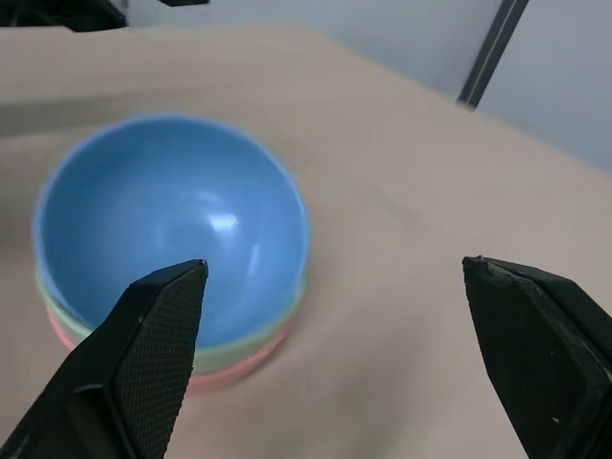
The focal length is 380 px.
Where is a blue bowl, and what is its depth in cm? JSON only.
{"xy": [158, 191], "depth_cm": 21.5}
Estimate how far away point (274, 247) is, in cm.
21.4
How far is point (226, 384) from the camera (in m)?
0.218
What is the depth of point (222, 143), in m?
0.214
